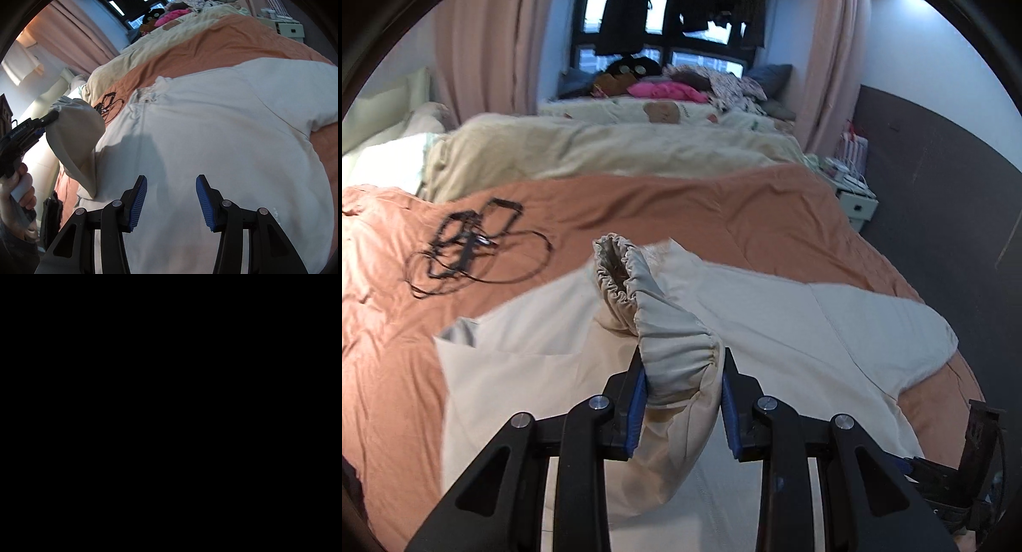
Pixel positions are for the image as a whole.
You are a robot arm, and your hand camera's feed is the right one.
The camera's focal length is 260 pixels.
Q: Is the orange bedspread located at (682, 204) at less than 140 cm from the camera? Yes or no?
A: yes
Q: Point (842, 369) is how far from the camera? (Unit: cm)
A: 34.5 cm
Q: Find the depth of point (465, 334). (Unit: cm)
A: 30.3 cm
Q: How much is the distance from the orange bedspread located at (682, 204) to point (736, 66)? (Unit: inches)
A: 85.1 in
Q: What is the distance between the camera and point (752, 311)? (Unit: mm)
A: 424 mm
